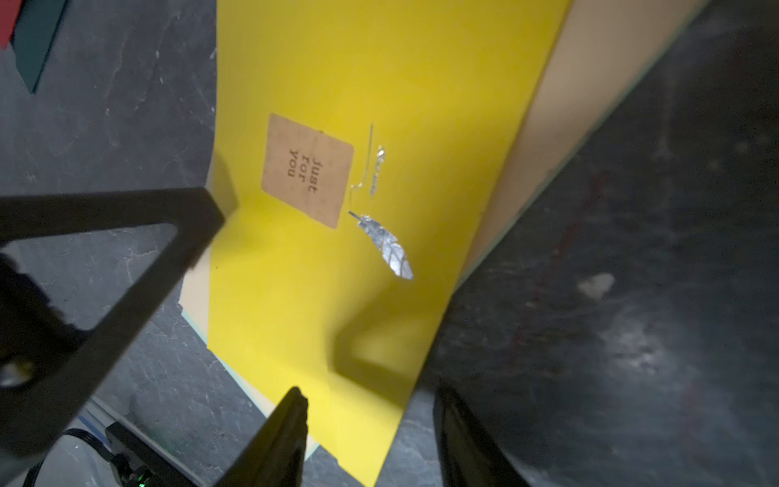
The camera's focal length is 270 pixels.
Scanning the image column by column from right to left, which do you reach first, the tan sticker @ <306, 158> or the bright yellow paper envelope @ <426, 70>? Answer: the bright yellow paper envelope
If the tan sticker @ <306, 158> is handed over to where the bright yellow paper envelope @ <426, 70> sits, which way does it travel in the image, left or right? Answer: right
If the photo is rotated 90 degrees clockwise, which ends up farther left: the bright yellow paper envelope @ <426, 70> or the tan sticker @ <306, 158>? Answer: the tan sticker
